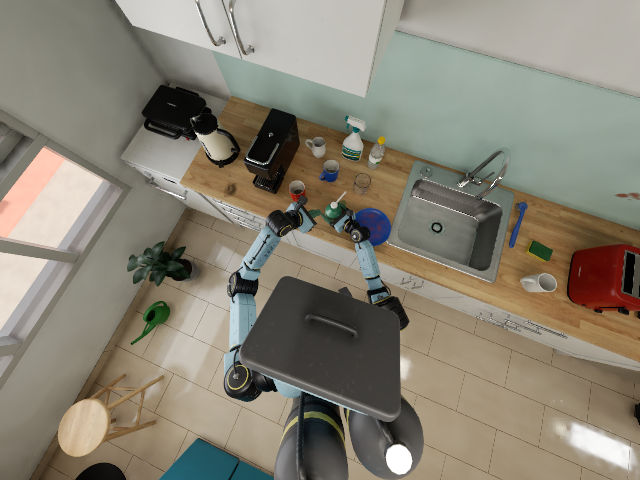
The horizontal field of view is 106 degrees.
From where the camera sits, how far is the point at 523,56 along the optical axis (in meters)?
0.74

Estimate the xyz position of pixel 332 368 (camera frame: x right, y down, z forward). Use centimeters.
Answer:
(2.1, 21.5, 40.3)

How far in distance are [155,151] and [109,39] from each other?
528 millimetres

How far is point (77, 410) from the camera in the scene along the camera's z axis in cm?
143.7

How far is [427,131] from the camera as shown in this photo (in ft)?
3.69

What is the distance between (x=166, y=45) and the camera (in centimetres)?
126.9

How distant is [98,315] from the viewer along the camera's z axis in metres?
1.71

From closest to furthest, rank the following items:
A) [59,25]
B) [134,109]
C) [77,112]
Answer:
[59,25]
[77,112]
[134,109]

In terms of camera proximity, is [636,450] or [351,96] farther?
[636,450]

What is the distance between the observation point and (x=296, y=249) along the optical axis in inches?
83.63

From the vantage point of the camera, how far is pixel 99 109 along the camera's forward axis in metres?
1.26

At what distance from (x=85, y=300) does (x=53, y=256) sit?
423 mm

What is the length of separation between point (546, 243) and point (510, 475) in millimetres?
1734

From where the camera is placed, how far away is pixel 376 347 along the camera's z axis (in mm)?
450

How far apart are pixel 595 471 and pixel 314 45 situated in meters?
3.08

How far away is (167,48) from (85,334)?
6.239 ft

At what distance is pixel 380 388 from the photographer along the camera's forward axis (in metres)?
0.39

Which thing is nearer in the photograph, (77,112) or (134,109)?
(77,112)

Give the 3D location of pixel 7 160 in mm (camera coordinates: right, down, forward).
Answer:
(-1347, -343, 1037)

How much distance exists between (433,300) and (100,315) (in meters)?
2.44

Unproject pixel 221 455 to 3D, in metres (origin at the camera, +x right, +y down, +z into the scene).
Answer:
(-0.689, 1.507, 1.683)

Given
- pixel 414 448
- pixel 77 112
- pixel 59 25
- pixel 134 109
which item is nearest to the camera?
pixel 414 448

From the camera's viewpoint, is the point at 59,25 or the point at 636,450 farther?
the point at 636,450
